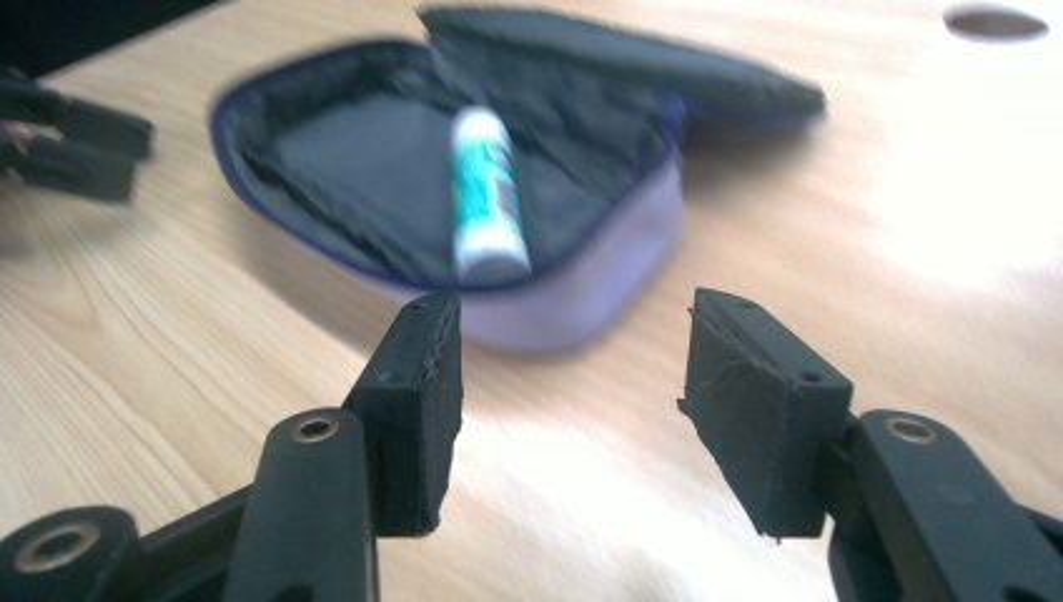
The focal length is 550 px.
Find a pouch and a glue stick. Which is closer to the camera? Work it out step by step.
Pouch: at (329, 131), depth ≈ 28.8 cm
Glue stick: at (492, 262), depth ≈ 18.5 cm
Comparison: 18.5 < 28.8
Closer to the camera: glue stick
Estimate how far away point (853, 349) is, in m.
0.179
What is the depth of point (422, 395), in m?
0.071
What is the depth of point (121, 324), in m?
0.224
